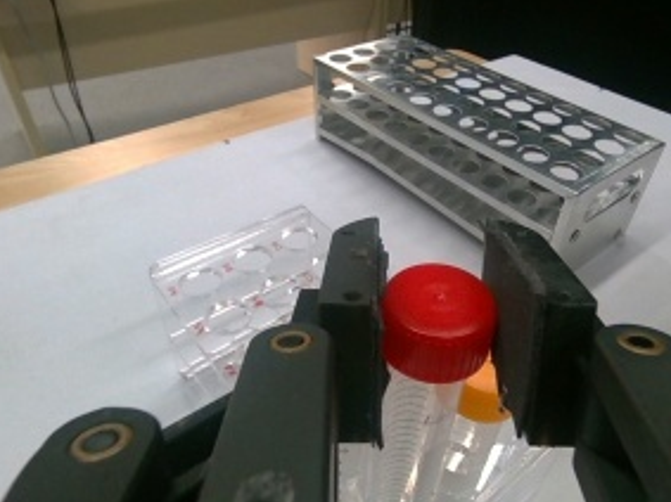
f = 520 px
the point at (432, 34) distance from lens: 146 centimetres.
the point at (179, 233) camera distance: 36 centimetres.
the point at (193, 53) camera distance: 157 centimetres.
